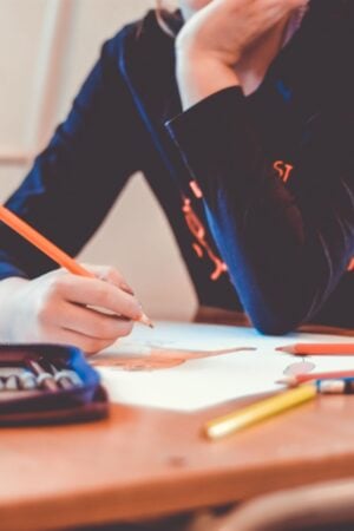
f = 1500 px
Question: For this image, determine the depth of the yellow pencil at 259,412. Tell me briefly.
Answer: It's about 95 cm away.

